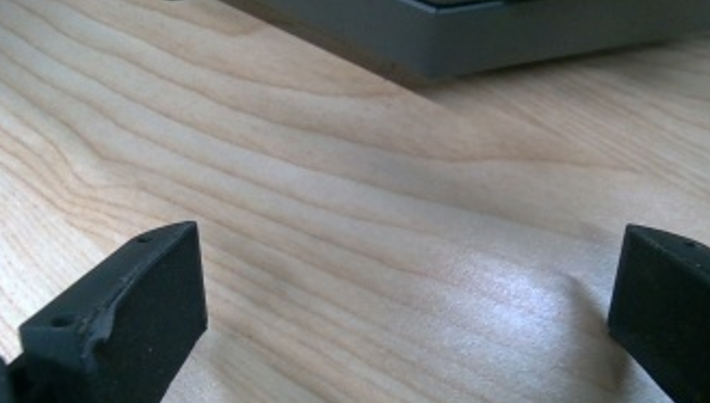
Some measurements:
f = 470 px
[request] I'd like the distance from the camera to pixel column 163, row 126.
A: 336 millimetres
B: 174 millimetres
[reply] B
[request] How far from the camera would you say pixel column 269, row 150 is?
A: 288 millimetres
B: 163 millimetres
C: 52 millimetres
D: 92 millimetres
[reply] B
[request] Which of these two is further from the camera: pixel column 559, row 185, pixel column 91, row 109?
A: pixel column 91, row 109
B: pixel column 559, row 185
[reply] A
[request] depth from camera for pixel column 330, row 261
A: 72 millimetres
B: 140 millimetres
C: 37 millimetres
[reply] B
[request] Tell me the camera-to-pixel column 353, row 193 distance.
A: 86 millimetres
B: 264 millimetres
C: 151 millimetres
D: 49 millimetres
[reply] C
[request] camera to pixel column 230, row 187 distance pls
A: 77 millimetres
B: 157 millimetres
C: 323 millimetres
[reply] B
